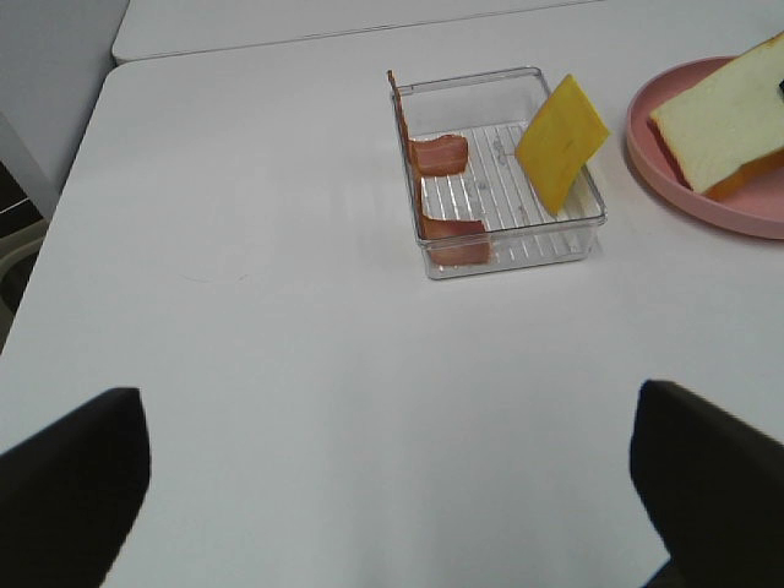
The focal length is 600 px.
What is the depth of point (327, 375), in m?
0.41
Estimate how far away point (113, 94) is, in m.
0.66
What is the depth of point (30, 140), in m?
0.55
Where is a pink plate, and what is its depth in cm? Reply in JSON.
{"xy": [752, 211], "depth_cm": 46.4}
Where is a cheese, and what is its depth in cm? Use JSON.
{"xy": [567, 131], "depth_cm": 46.7}
